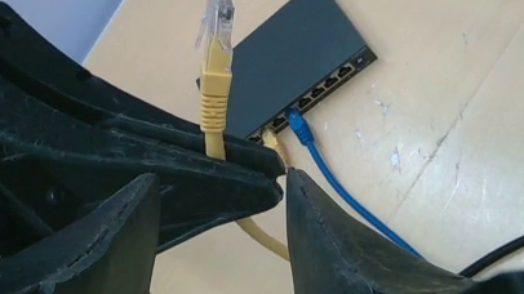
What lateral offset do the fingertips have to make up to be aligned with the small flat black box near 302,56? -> 6.1 cm right
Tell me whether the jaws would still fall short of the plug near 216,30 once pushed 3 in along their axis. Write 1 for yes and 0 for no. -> 0
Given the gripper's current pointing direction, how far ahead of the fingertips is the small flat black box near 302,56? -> ~24.7 cm
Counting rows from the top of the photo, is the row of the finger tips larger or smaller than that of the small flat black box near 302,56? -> larger
